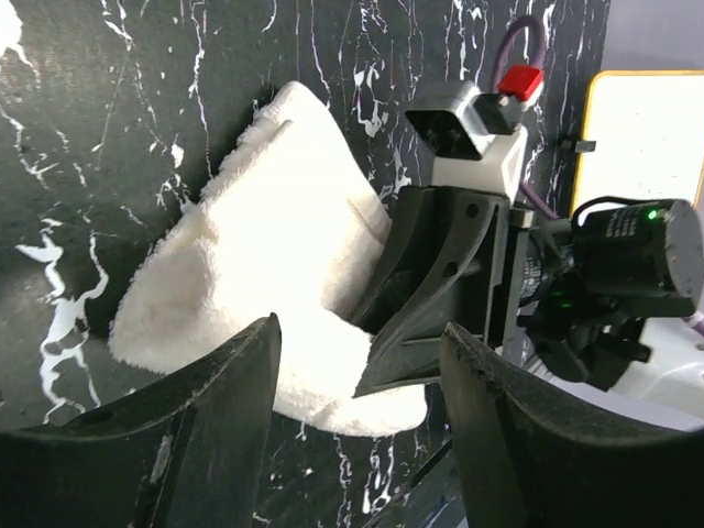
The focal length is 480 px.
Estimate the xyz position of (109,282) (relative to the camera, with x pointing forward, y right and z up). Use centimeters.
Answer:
(18.6, -9.4, -0.7)

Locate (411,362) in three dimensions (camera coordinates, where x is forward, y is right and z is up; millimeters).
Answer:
(253, 32, -53)

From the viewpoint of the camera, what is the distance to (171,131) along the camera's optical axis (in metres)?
0.193

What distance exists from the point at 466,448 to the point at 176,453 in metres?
0.064

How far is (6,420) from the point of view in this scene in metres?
0.167

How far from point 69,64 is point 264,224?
9.5 centimetres

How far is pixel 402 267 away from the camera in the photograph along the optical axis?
0.271 m

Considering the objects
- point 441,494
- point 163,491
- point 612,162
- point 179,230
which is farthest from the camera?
point 612,162

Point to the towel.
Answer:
(259, 276)

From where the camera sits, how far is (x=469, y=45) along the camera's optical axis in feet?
1.196

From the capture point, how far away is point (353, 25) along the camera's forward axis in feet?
0.860

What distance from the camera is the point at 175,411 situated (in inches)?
3.02

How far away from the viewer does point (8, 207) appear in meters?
0.155

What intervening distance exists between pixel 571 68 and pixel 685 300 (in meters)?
0.392

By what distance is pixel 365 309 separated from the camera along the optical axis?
0.262 m

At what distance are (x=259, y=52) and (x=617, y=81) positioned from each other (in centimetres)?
50.5

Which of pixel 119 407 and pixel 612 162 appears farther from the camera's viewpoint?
pixel 612 162

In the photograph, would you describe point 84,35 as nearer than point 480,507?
No
